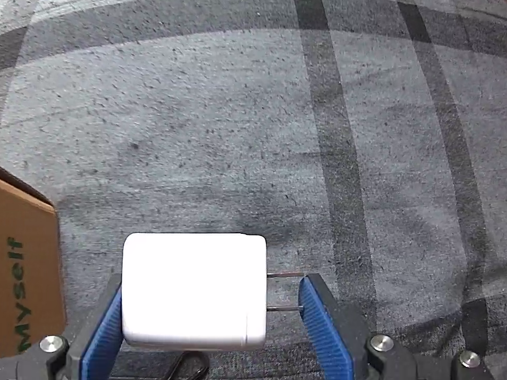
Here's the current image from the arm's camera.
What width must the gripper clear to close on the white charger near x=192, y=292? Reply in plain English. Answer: Edge to edge, the white charger near x=192, y=292 spans 4.7 centimeters.
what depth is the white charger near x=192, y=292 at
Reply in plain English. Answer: The white charger near x=192, y=292 has a depth from the camera of 9.9 centimeters.
